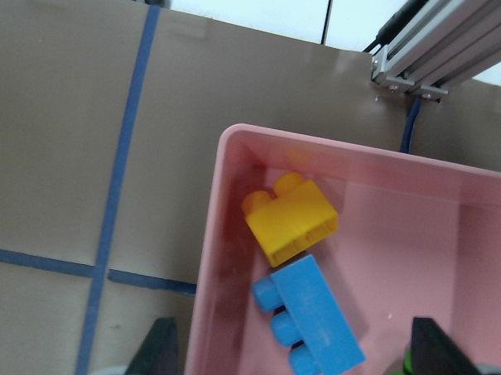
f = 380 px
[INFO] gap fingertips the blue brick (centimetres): 15
